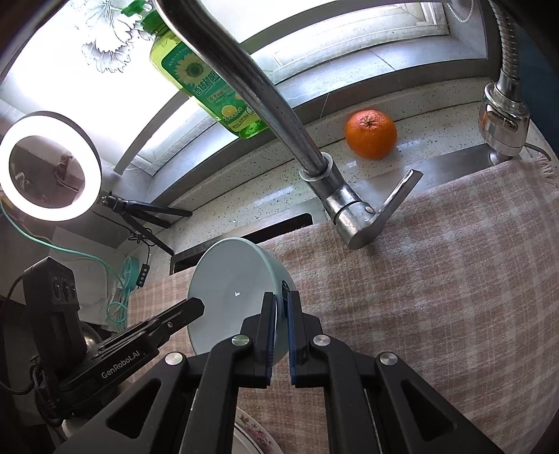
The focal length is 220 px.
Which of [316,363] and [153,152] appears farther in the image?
[153,152]

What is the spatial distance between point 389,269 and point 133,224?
0.460 m

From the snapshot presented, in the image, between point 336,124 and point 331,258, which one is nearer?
point 331,258

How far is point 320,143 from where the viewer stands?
32.4 cm

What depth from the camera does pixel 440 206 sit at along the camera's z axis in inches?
7.13

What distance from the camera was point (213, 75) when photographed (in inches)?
7.49

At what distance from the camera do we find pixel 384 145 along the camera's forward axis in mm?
236

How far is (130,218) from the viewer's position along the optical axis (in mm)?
368

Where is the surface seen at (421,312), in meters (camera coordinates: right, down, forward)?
(0.133, 0.066, 0.166)

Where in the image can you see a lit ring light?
(49,166)

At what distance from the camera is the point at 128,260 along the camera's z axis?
574 mm

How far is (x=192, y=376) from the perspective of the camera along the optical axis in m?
0.063

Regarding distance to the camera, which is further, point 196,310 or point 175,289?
point 175,289

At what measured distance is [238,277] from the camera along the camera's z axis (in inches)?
6.93

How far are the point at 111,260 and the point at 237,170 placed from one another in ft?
2.107

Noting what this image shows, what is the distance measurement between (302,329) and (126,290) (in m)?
0.670

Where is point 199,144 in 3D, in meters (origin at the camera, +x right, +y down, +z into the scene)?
(-0.171, -0.207, 0.397)
